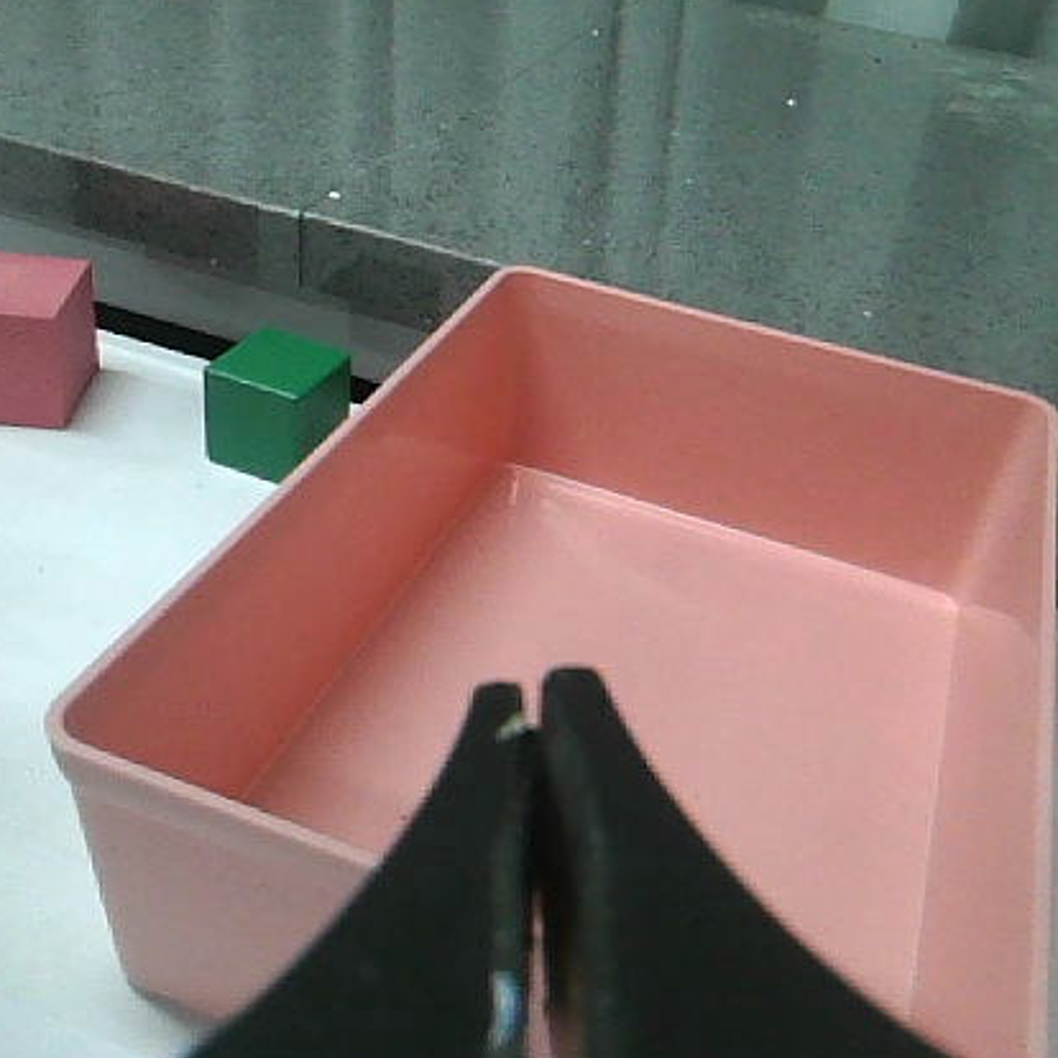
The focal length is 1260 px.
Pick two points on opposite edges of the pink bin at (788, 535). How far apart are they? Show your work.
Actual span ≈ 25.6 cm
Opposite edges: (137, 628), (1050, 688)
Span in the image = sqrt((1050 - 137)^2 + (688 - 628)^2) = 915 px
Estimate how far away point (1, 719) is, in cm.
43.8
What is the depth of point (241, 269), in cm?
61.9
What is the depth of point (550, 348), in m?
0.56
